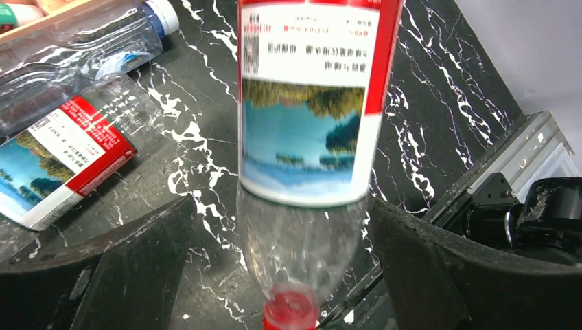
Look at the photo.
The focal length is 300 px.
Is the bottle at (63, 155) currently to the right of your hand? No
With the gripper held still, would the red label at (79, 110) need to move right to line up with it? Yes
